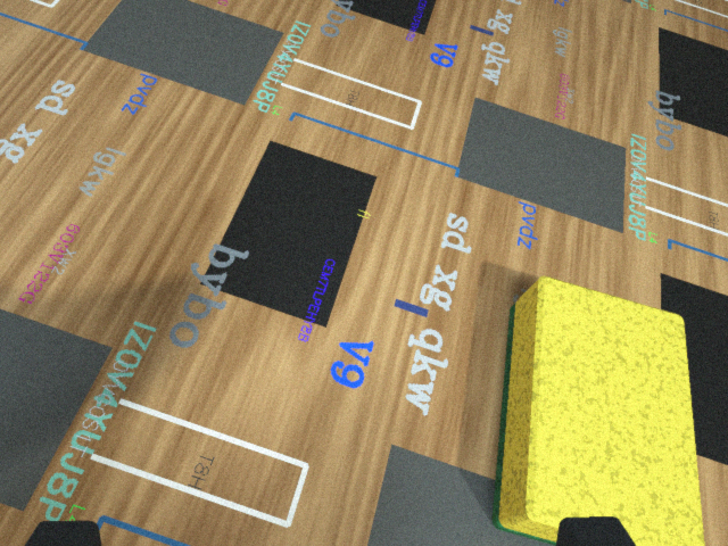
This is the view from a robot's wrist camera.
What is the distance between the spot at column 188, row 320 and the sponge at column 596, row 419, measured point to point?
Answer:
Approximately 178 millimetres
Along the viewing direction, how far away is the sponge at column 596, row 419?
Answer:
Approximately 237 millimetres
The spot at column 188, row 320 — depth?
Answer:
Approximately 257 millimetres
